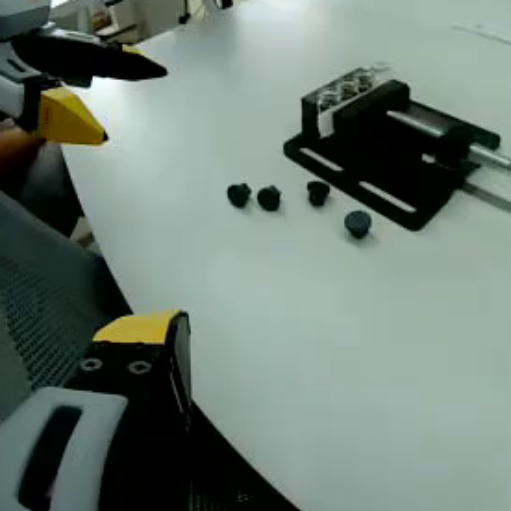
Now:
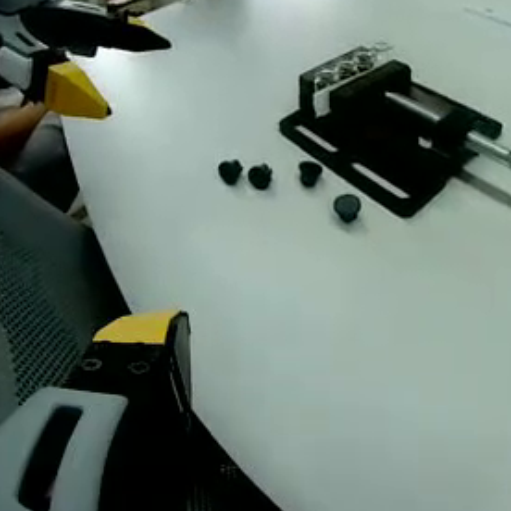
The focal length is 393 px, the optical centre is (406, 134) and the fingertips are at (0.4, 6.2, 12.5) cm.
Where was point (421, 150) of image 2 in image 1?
[425, 165]
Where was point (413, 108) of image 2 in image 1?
[416, 125]
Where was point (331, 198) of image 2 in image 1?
[341, 215]
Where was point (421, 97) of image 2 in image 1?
[421, 114]
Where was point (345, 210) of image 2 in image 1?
[356, 226]
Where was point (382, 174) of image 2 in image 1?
[388, 190]
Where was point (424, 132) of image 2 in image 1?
[428, 148]
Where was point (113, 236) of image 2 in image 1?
[122, 261]
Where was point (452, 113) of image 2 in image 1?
[453, 128]
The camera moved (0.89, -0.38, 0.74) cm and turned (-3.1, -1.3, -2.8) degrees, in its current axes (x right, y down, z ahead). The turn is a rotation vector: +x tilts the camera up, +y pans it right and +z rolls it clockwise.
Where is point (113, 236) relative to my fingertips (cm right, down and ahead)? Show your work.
In image 1: (122, 261)
Lens distortion: too large to triangulate
Estimated depth ≈ 22.3 cm
Right of the camera ≈ -21.4 cm
Down from the camera ≈ 7.4 cm
From the fingertips = (right, down, depth) - fingertips = (-21.4, 7.4, 22.3) - (0.4, 6.2, 12.5) = (-21.8, 1.2, 9.8) cm
Would the fingertips close on that exact spot? no
